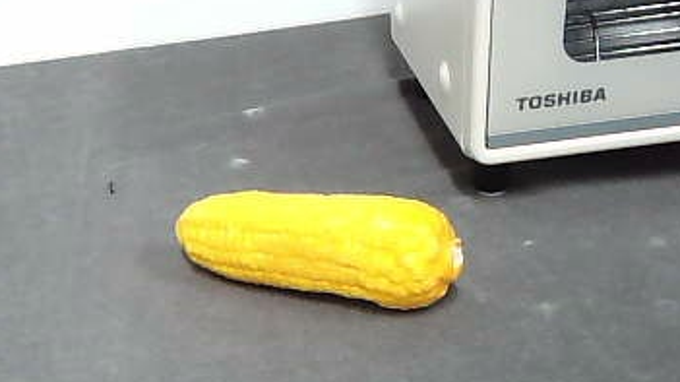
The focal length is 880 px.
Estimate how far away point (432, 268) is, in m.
0.352
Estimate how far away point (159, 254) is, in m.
0.443
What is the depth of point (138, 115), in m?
0.611
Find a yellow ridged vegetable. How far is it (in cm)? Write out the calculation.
Pixel: (388, 251)
Edge pixels: (312, 292), (326, 194)
Size in pixels = √((326 - 312)² + (292 - 194)²) = 99 px
Actual size ≈ 4.3 cm
Distance = focal length · actual size / size in pixels = 880 · 4.3 / 99 = 38.2 cm
